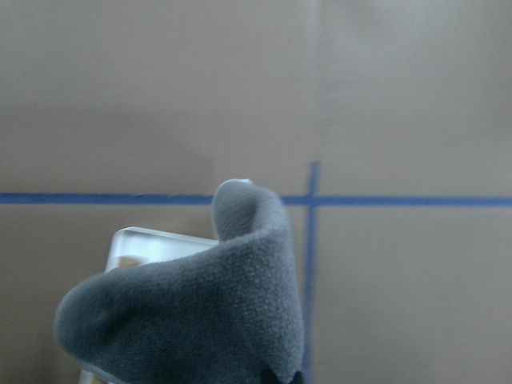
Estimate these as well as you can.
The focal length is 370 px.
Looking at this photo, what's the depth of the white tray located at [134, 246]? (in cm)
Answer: ~35.7 cm.
